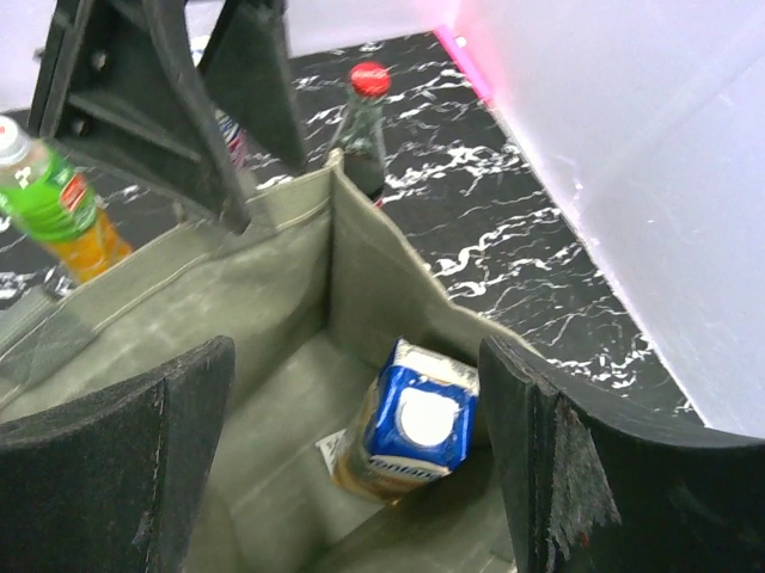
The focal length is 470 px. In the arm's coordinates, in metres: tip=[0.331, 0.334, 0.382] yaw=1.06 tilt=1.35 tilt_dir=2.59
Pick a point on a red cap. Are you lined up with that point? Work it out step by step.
Red cap: pixel (371, 78)
Where the gripper would land if lowered vertically: (311, 469)
Error right in the image ≈ 0.016 m
Error up in the image ≈ 0.213 m
Image right, in the arm's axes = (cos(yaw), sin(yaw)) = (cos(1.06), sin(1.06)) = (0.489, 0.872)
Image up, in the arm's axes = (-sin(yaw), cos(yaw)) = (-0.872, 0.489)
Move = error right · image right + error up · image up = 0.016 · (0.489, 0.872) + 0.213 · (-0.872, 0.489) = (-0.178, 0.118) m
New position = tip + move = (0.331, 0.334) + (-0.178, 0.118) = (0.153, 0.452) m
Distance to move = √((-0.178)² + 0.118²) = 0.214 m
Lined up (within 0.02 m)? 0.214 ≥ 0.02, so no
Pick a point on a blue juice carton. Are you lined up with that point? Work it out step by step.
Blue juice carton: pixel (408, 438)
Where the gripper would land if lowered vertically: (311, 469)
Error right in the image ≈ 0.046 m
Error up in the image ≈ -0.008 m (measured parallel to the ground, though from here the point appears above the landing spot)
Image right, in the arm's axes = (cos(yaw), sin(yaw)) = (cos(1.06), sin(1.06)) = (0.489, 0.872)
Image up, in the arm's axes = (-sin(yaw), cos(yaw)) = (-0.872, 0.489)
Move = error right · image right + error up · image up = 0.046 · (0.489, 0.872) + (-0.008) · (-0.872, 0.489) = (0.029, 0.036) m
New position = tip + move = (0.331, 0.334) + (0.029, 0.036) = (0.360, 0.370) m
Distance to move = √(0.029² + 0.036²) = 0.046 m
Lined up (within 0.02 m)? 0.046 ≥ 0.02, so no
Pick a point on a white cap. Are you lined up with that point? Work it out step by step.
White cap: pixel (14, 142)
Where the gripper would land if lowered vertically: (311, 469)
Error right in the image ≈ -0.222 m
Error up in the image ≈ 0.188 m
Image right, in the arm's axes = (cos(yaw), sin(yaw)) = (cos(1.06), sin(1.06)) = (0.489, 0.872)
Image up, in the arm's axes = (-sin(yaw), cos(yaw)) = (-0.872, 0.489)
Move = error right · image right + error up · image up = -0.222 · (0.489, 0.872) + 0.188 · (-0.872, 0.489) = (-0.272, -0.102) m
New position = tip + move = (0.331, 0.334) + (-0.272, -0.102) = (0.059, 0.232) m
Distance to move = √((-0.272)² + (-0.102)²) = 0.290 m
Lined up (within 0.02 m)? 0.290 ≥ 0.02, so no
